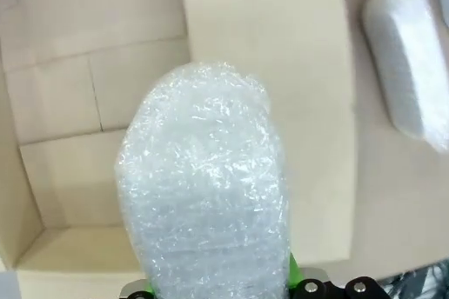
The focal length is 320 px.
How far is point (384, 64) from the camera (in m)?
0.288
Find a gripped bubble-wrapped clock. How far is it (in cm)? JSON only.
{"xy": [206, 206], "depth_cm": 9.4}
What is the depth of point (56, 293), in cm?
31.0
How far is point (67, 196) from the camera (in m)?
0.386
